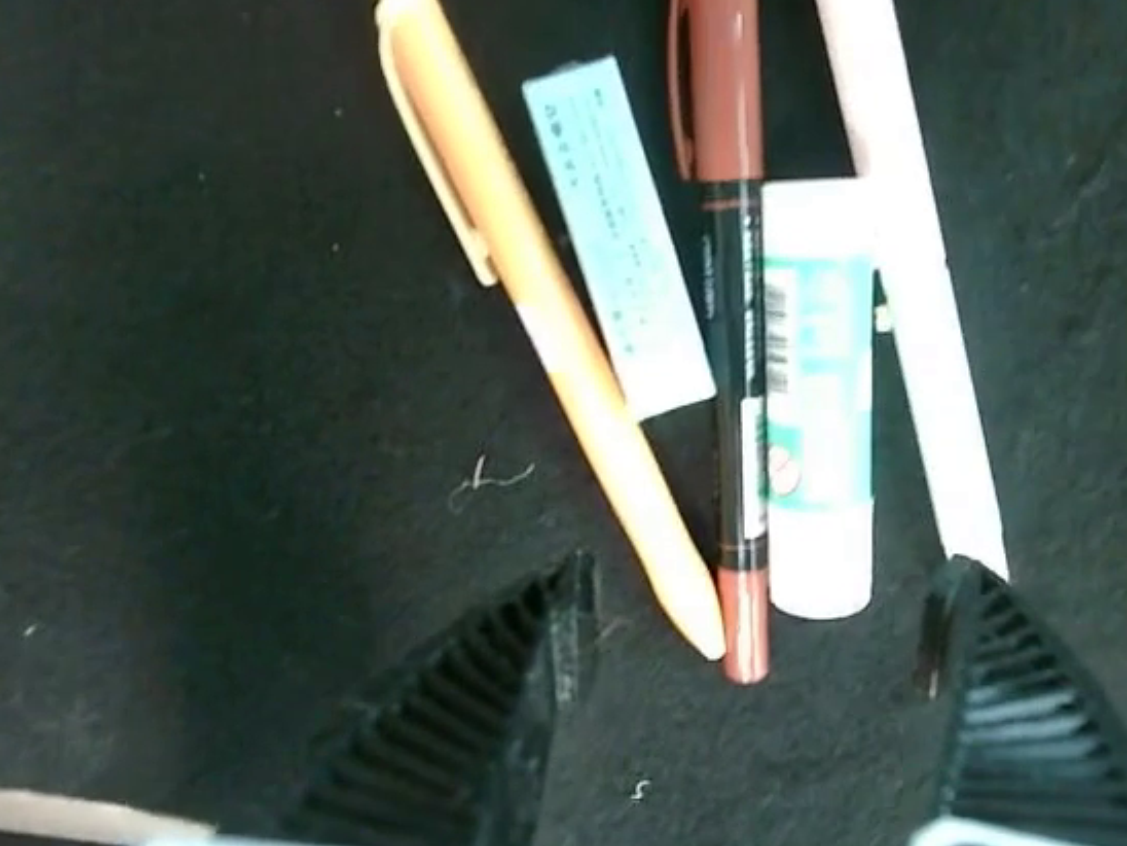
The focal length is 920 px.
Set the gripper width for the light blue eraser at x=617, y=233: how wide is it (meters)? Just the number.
0.018

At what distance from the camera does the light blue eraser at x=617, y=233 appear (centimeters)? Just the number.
17.5

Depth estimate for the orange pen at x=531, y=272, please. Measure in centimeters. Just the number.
16.8

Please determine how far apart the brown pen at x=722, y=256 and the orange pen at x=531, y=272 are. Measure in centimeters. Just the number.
3.6

